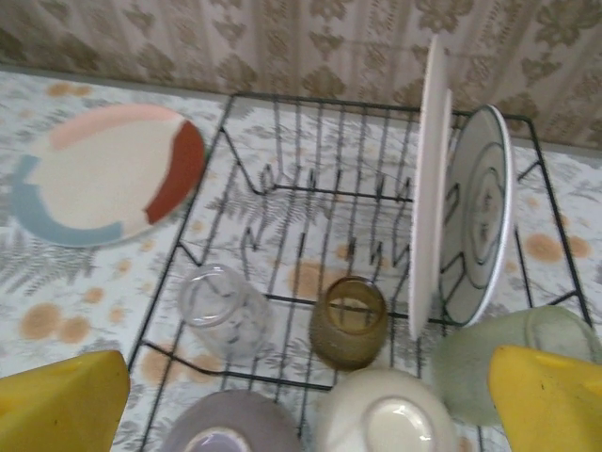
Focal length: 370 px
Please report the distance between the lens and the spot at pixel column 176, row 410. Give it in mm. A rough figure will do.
approximately 342 millimetres
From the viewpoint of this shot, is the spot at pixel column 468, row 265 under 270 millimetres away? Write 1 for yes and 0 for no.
0
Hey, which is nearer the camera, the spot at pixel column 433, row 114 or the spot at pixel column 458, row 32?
the spot at pixel column 433, row 114
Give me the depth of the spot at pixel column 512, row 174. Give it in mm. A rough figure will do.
approximately 245 millimetres
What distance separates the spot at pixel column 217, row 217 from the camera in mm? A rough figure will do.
approximately 462 millimetres
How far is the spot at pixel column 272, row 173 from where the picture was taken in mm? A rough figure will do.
approximately 501 millimetres
